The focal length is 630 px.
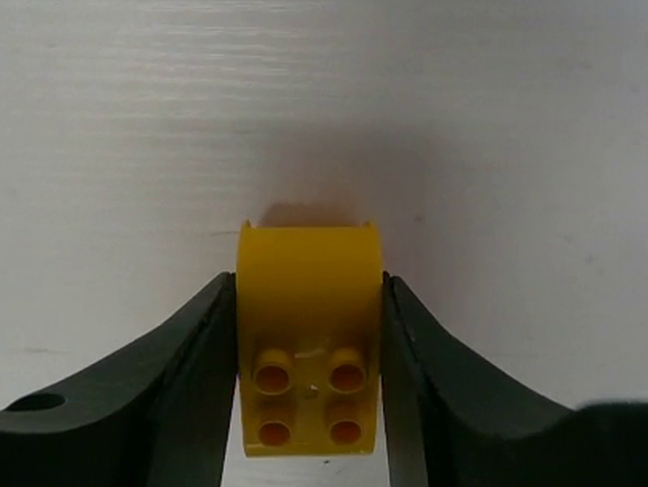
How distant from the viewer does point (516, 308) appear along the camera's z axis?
18.0 cm

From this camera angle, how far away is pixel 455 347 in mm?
100

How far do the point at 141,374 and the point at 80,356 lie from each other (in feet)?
0.398

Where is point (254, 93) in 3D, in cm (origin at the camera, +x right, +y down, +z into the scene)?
(-1.7, -3.7, 15.1)

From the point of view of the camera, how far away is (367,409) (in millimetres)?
144

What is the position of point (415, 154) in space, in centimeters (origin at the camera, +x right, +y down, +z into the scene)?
(2.3, -2.3, 15.7)

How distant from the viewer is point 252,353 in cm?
13.9

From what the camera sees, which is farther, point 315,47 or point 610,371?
point 610,371

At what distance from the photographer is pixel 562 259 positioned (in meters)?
0.171

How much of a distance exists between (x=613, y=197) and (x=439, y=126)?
50 mm

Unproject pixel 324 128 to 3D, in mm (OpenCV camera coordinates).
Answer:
(0, -29, 155)

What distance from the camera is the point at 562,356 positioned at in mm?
188

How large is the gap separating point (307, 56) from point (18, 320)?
11.9cm

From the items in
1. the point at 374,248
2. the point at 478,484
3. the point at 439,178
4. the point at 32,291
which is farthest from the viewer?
the point at 32,291

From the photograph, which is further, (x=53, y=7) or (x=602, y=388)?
(x=602, y=388)

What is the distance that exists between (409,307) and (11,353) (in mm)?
139

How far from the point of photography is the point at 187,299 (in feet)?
0.602

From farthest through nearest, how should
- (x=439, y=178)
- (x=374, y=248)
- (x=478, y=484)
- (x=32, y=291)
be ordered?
(x=32, y=291), (x=439, y=178), (x=374, y=248), (x=478, y=484)

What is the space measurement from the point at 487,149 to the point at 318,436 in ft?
0.266

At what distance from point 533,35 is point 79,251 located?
5.21 inches

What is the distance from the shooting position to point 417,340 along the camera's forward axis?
0.333 feet

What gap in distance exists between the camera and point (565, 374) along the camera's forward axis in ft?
0.628

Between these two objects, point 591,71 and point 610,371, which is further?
point 610,371
